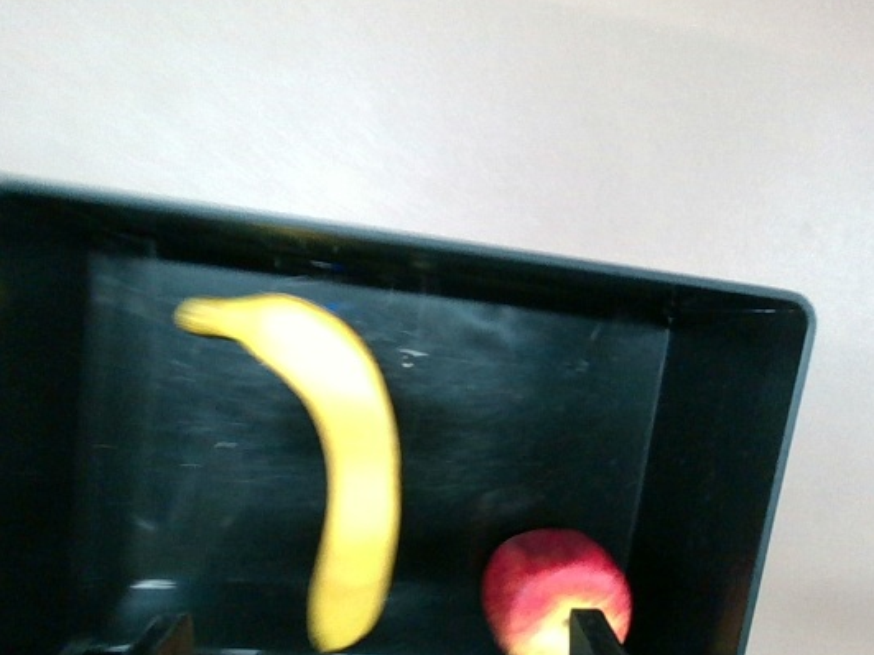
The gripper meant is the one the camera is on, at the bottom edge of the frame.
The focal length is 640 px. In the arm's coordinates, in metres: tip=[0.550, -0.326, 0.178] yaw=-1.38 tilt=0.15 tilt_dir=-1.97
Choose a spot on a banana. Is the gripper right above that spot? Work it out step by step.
Banana: pixel (346, 459)
Where the gripper would land: (365, 465)
Gap right in the image ≈ -0.010 m
Gap up in the image ≈ 0.003 m
Image right, in the arm's axes = (cos(yaw), sin(yaw)) = (cos(-1.38), sin(-1.38)) = (0.190, -0.982)
Image up, in the arm's axes = (-sin(yaw), cos(yaw)) = (0.982, 0.190)
Move = gap right × image right + gap up × image up = -0.010 × (0.190, -0.982) + 0.003 × (0.982, 0.190) = (0.001, 0.010) m
Target = tip + move = (0.550, -0.326) + (0.001, 0.010) = (0.551, -0.316) m
Distance to move = √(0.001² + 0.010²) = 0.010 m
Lined up (within 0.02 m)? 0.010 < 0.02, so yes
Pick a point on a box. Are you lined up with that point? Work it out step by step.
Box: pixel (385, 247)
Where the gripper would land: (365, 465)
Gap right in the image ≈ 0.010 m
Gap up in the image ≈ 0.099 m
Image right, in the arm's axes = (cos(yaw), sin(yaw)) = (cos(-1.38), sin(-1.38)) = (0.190, -0.982)
Image up, in the arm's axes = (-sin(yaw), cos(yaw)) = (0.982, 0.190)
Move = gap right × image right + gap up × image up = 0.010 × (0.190, -0.982) + 0.099 × (0.982, 0.190) = (0.099, 0.009) m
Target = tip + move = (0.550, -0.326) + (0.099, 0.009) = (0.649, -0.317) m
Distance to move = √(0.099² + 0.009²) = 0.099 m
Lined up (within 0.02 m)? 0.099 ≥ 0.02, so no
